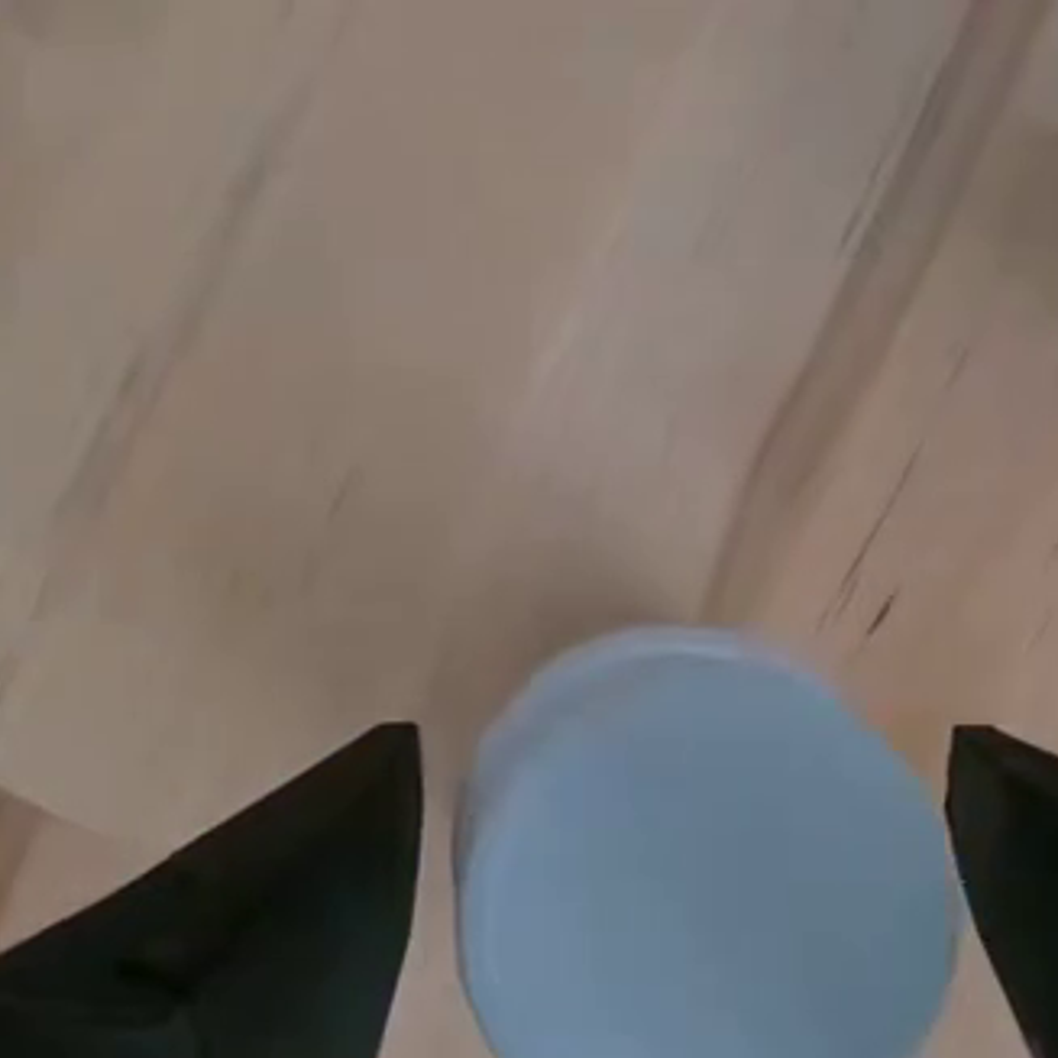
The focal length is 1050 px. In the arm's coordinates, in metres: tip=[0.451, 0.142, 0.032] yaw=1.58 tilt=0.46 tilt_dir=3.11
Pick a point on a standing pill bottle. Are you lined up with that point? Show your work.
Standing pill bottle: pixel (703, 888)
Spot straight below the gripper: (703, 763)
Error right in the picture ≈ -0.002 m
Error up in the picture ≈ -0.010 m
Picture right, in the arm's axes = (cos(yaw), sin(yaw)) = (cos(1.58), sin(1.58)) = (-0.009, 1.000)
Picture up, in the arm's axes = (-sin(yaw), cos(yaw)) = (-1.000, -0.009)
Move = error right * picture right + error up * picture up = -0.002 * (-0.009, 1.000) + (-0.010) * (-1.000, -0.009) = (0.010, -0.002) m
Goal = tip + move = (0.451, 0.142) + (0.010, -0.002) = (0.461, 0.140) m
Distance to move = sqrt(0.010^2 + (-0.002)^2) = 0.010 m
Lined up (within 0.02 m)? 0.010 < 0.02, so yes
